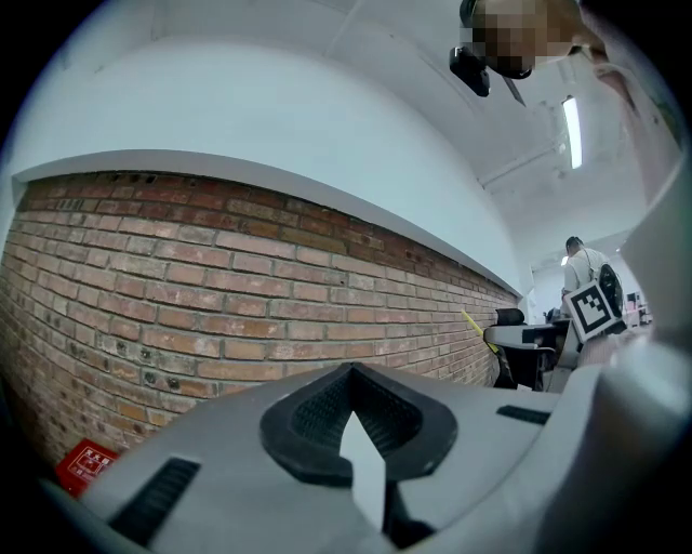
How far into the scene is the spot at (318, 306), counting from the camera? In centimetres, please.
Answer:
approximately 48.8 centimetres
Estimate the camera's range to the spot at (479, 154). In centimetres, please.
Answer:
approximately 153.1 centimetres
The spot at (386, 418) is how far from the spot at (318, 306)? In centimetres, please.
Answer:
approximately 43.3 centimetres
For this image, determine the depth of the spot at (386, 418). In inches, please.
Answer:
approximately 2.7 inches
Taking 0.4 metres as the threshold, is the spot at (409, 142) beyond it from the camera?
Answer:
yes
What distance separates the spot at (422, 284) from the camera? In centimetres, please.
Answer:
approximately 74.6 centimetres
